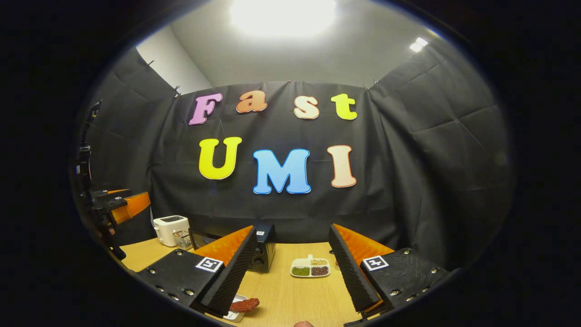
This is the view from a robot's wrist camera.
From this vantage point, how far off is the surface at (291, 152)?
86.6 cm.
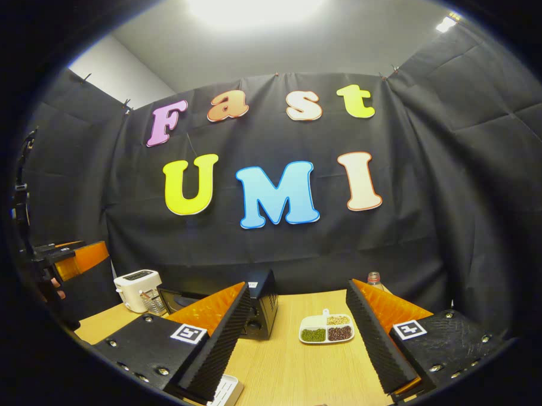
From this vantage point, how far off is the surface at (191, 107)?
93.6 cm.
